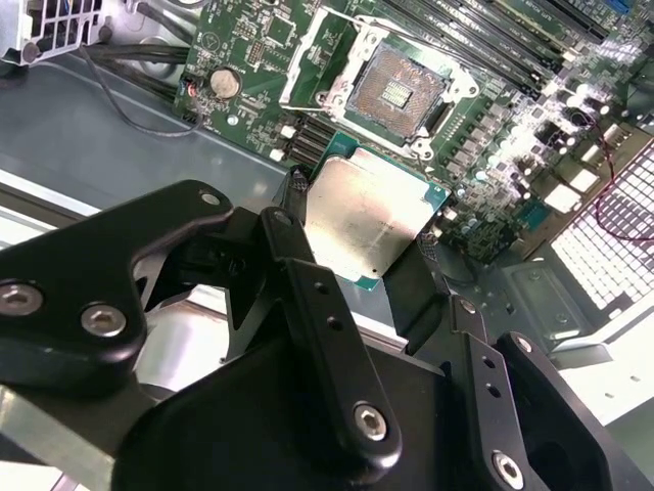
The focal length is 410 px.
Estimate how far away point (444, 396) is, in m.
0.088
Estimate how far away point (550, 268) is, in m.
0.307
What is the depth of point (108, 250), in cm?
7.8
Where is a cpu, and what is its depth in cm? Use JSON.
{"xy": [373, 205], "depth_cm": 15.4}
